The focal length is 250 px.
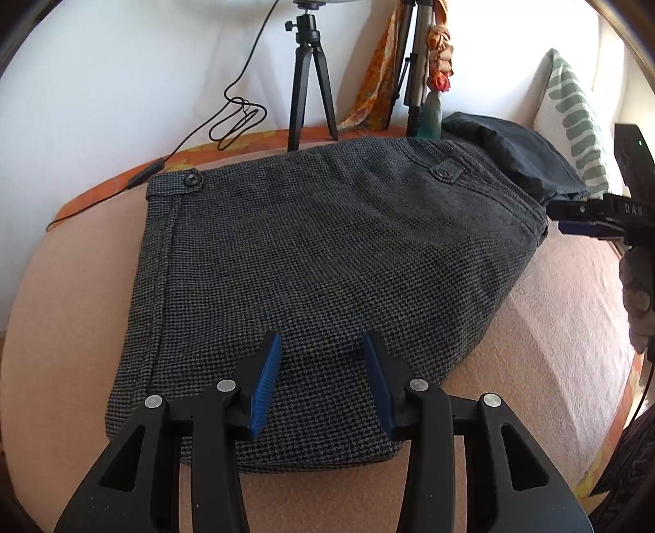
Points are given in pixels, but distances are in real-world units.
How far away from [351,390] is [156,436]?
9.3cm

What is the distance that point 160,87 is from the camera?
0.24m

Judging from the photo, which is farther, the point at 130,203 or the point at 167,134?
the point at 167,134

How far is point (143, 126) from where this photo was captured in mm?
279

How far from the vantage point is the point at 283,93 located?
335 millimetres

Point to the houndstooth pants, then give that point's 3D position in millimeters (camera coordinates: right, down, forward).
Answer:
(311, 254), at (-9, -12, 177)

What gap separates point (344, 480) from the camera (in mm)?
103

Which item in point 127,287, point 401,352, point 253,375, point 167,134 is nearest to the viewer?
point 253,375

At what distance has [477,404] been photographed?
0.06 meters

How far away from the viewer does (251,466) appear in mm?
93

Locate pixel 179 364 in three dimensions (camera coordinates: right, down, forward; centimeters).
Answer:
(-8.3, 5.3, 11.9)

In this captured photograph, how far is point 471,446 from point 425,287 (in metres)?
0.10

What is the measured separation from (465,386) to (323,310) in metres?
0.11

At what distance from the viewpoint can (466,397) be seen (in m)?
0.13

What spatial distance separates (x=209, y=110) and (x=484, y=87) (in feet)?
1.98

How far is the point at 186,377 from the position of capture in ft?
0.38

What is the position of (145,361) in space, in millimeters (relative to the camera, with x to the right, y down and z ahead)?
(-107, 53, 116)

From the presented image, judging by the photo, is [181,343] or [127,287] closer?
[181,343]
